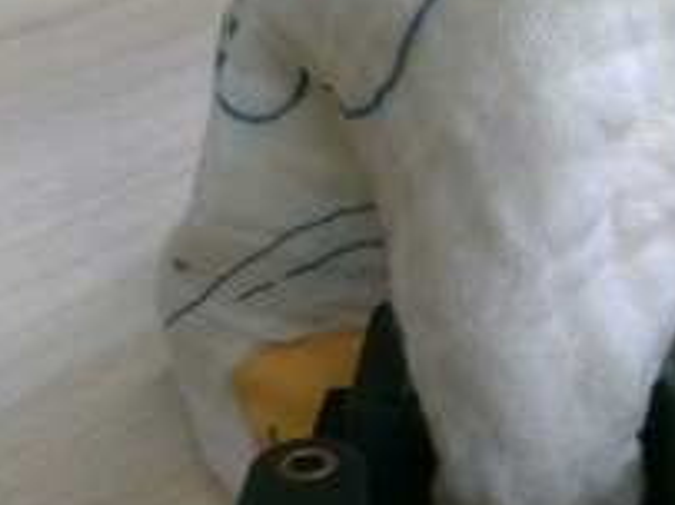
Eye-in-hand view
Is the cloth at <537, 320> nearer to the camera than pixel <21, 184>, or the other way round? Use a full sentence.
Of pixel <21, 184> and the cloth at <537, 320>, nearest the camera position is the cloth at <537, 320>.
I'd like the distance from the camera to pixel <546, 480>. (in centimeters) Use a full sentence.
Measured from the camera, pixel <546, 480> is 7.0 cm away.
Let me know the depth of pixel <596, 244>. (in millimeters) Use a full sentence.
The camera sees pixel <596, 244> at a depth of 68 mm.
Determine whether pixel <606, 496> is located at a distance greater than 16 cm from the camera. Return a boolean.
false
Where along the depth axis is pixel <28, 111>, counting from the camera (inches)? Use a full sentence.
The depth of pixel <28, 111> is 5.9 in.
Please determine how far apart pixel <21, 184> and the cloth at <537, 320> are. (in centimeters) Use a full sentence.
The vector from pixel <21, 184> to the cloth at <537, 320> has a length of 11.1 cm.
